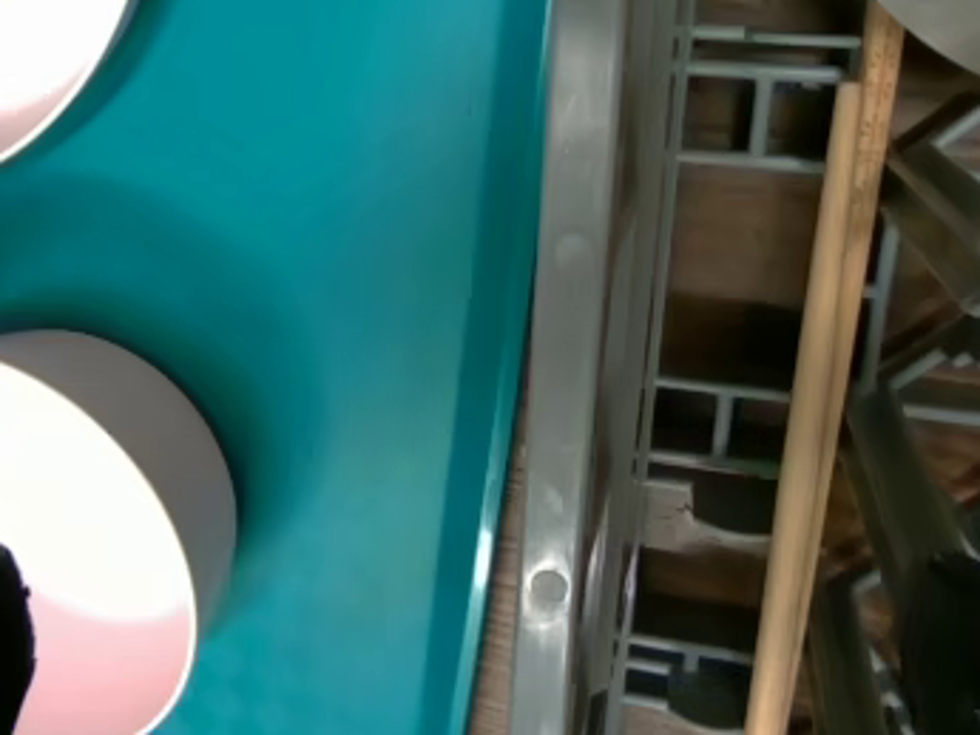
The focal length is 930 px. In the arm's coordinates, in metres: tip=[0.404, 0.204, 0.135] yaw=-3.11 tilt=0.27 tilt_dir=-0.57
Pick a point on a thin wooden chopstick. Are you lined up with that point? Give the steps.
Thin wooden chopstick: at (813, 407)
Where the gripper would land: (524, 435)
Offset right in the picture ≈ 0.048 m
Offset up in the picture ≈ -0.019 m (measured parallel to the ground, though from here the point appears above the landing spot)
Picture right, in the arm's axes = (cos(yaw), sin(yaw)) = (cos(-3.11), sin(-3.11)) = (-1.000, -0.032)
Picture up, in the arm's axes = (-sin(yaw), cos(yaw)) = (0.032, -1.000)
Move = offset right * picture right + offset up * picture up = 0.048 * (-1.000, -0.032) + (-0.019) * (0.032, -1.000) = (-0.049, 0.017) m
Goal = tip + move = (0.404, 0.204) + (-0.049, 0.017) = (0.355, 0.221) m
Length of the move = sqrt((-0.049)^2 + 0.017^2) = 0.052 m
Lined up (within 0.02 m)? 0.052 >= 0.02, so no
